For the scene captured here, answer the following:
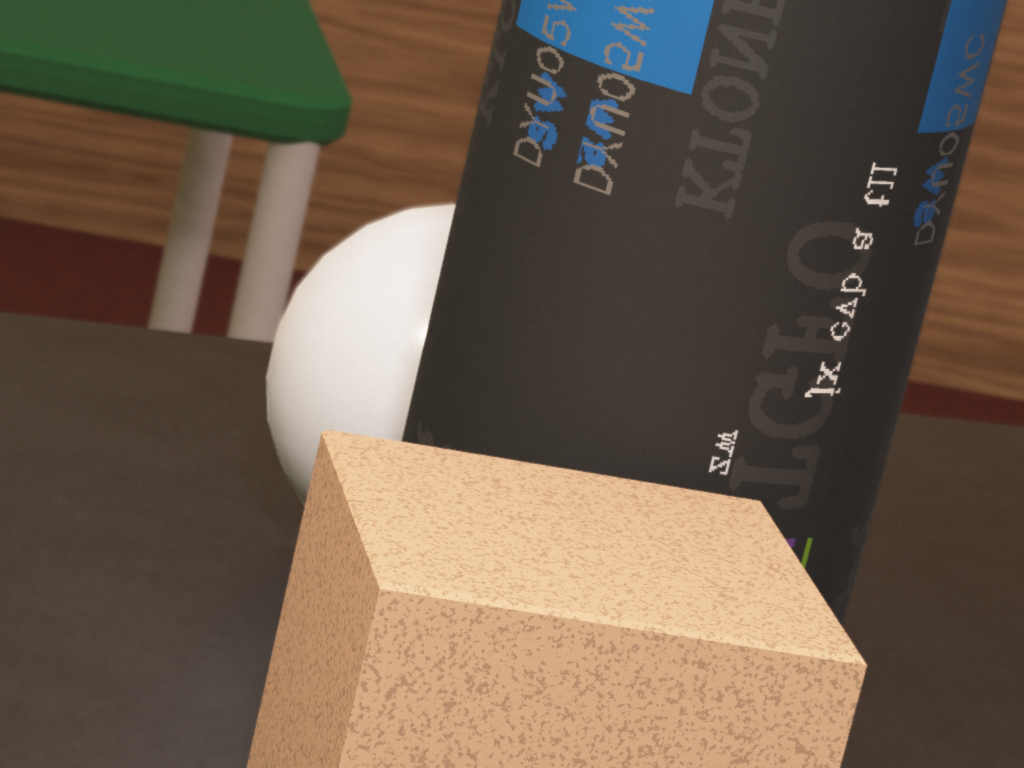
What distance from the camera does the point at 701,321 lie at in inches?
24.51

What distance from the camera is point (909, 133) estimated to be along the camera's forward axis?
62.4 centimetres

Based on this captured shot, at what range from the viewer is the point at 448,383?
0.646 m

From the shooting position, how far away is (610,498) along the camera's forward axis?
0.609 m

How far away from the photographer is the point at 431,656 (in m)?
0.555

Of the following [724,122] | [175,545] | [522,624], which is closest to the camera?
[522,624]

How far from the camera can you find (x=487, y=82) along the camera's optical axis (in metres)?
0.646

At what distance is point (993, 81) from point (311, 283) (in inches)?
121.57

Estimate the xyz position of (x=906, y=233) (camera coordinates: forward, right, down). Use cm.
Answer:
(63.2, 6.0, -2.3)

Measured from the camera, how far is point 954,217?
3810 mm

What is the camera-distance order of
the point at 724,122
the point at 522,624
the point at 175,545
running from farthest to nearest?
the point at 175,545, the point at 724,122, the point at 522,624

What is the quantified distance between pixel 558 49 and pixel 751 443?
0.217ft

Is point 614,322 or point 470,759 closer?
point 470,759

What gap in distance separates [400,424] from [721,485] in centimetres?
9.8

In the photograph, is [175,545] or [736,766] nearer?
[736,766]

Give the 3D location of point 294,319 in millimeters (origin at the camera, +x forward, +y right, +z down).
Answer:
(732, -38, -11)

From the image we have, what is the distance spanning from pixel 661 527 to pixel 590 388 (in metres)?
0.035

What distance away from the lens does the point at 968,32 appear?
2.052 ft

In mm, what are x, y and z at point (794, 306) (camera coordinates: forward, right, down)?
(624, 42, -12)

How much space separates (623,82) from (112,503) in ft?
0.564

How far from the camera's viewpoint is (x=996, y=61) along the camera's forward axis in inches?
148.42

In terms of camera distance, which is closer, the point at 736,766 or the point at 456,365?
the point at 736,766

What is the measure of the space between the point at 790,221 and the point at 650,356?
1.15 inches
